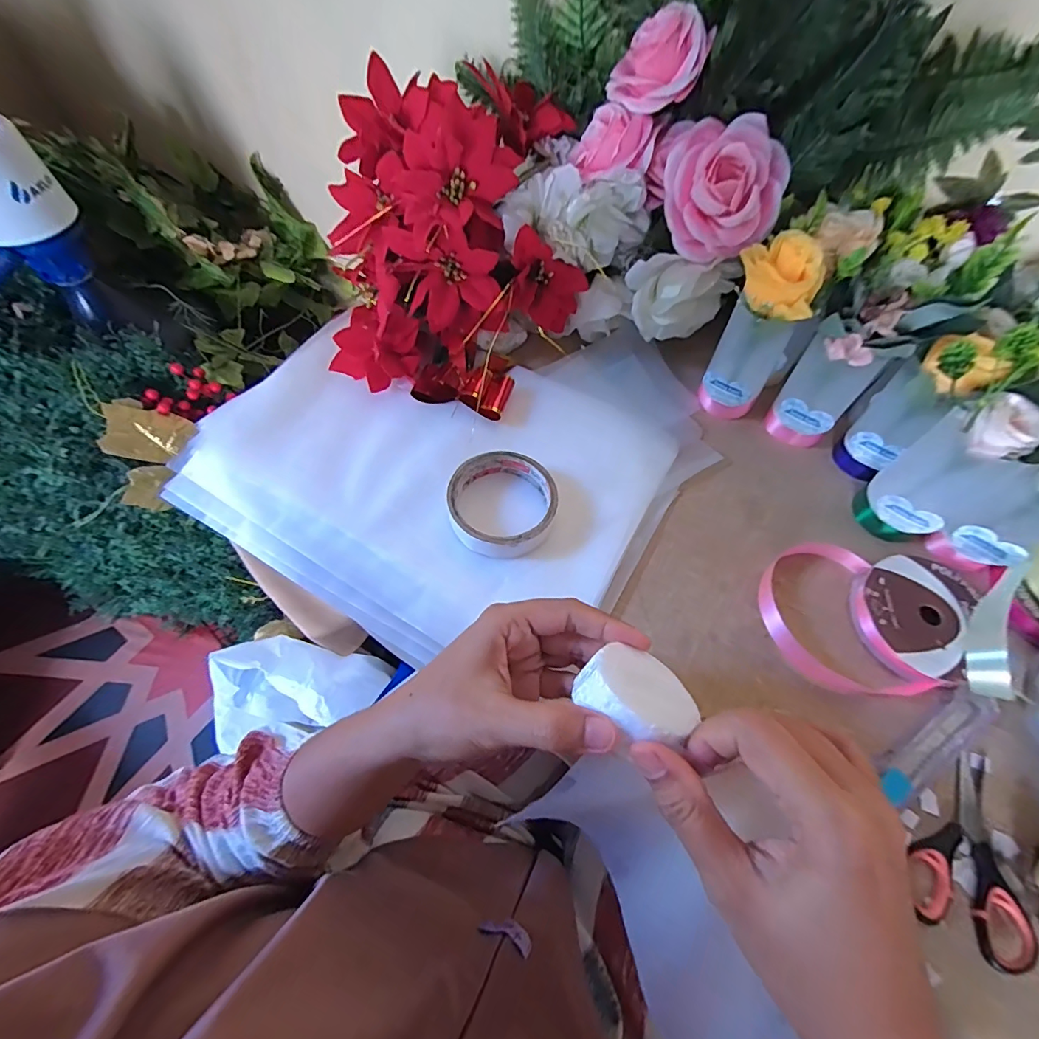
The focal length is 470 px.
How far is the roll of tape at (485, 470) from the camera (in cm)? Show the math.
Edge pixels: (446, 503), (557, 503)
Actual size ≈ 9.0 cm
Apparent size = 557 - 446 = 111 px
Distance from the camera = focal length × actual size / apparent size = 470 × 9.0 / 111 = 38.1 cm
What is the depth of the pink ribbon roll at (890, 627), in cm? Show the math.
Edge pixels: (756, 595), (968, 622)
Actual size ≈ 15.8 cm
Apparent size = √((968 - 756)² + (622 - 595)²) = 214 px
Distance from the camera = focal length × actual size / apparent size = 470 × 15.8 / 214 = 34.7 cm
